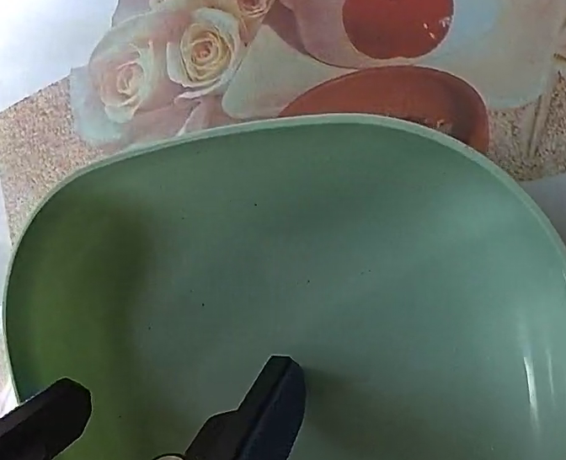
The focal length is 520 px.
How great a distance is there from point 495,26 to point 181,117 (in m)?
0.081

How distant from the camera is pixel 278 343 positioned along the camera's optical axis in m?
0.126

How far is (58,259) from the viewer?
12.3 cm

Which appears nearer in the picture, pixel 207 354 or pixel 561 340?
pixel 561 340

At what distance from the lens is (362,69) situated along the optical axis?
11.6cm

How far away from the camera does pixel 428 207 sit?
0.346 feet

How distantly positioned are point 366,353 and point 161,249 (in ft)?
0.184

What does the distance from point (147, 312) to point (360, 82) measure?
3.14 inches

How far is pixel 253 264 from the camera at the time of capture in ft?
0.404

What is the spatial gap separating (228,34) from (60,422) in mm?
103

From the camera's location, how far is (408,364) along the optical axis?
0.117 m

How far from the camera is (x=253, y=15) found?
12.2 centimetres

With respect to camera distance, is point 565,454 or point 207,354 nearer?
point 565,454

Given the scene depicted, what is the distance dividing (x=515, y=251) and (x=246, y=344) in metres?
0.069

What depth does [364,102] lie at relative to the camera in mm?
117

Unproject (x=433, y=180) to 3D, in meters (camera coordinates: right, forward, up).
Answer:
(0.030, 0.101, 0.010)

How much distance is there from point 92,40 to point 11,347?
3.36 inches

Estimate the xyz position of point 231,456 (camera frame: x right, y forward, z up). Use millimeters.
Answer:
(-12, 88, -41)

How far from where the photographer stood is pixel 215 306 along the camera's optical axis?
5.07 inches

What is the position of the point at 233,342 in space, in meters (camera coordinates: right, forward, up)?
(-0.013, 0.129, -0.028)
